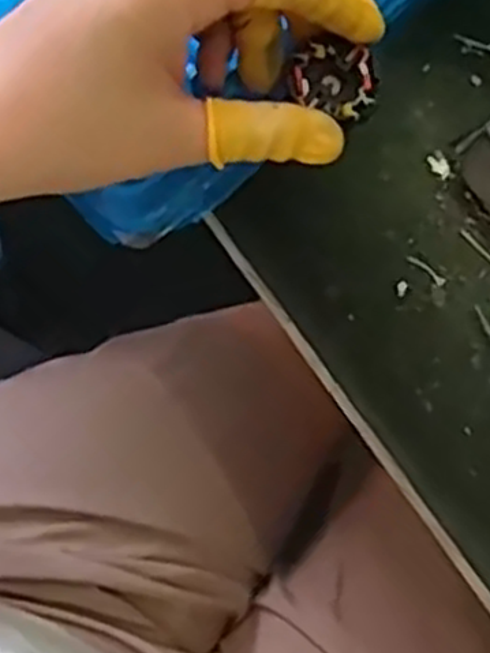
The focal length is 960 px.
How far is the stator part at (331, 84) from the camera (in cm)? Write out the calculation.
Opposite edges: (284, 79), (378, 79)
Physical size ≈ 3.1 cm
Size in pixels = 378 - 284 = 94 px
Depth = focal length * physical size / size in pixels = 960 * 3.1 / 94 = 31.7 cm
